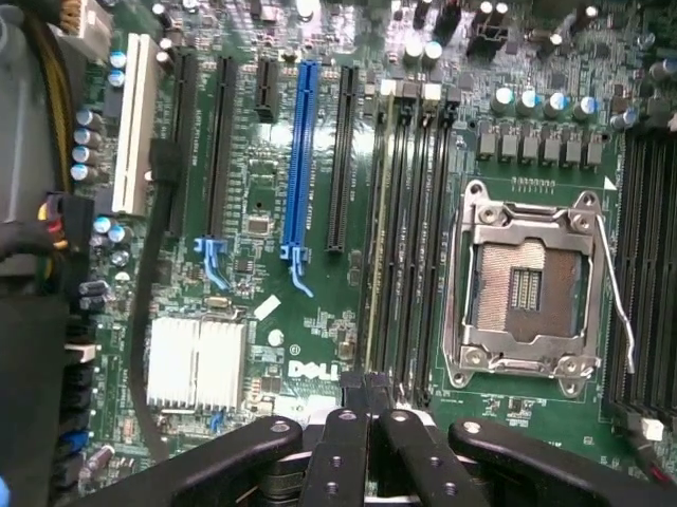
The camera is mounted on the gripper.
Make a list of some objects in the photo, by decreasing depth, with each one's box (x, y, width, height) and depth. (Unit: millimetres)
- green motherboard: [87, 0, 564, 490], 210 mm
- silver CPU socket: [443, 181, 162, 216], 207 mm
- silver heatsink: [147, 317, 98, 93], 203 mm
- black cable: [128, 139, 54, 323], 188 mm
- black cable: [627, 432, 50, 56], 187 mm
- black cable: [22, 5, 53, 187], 183 mm

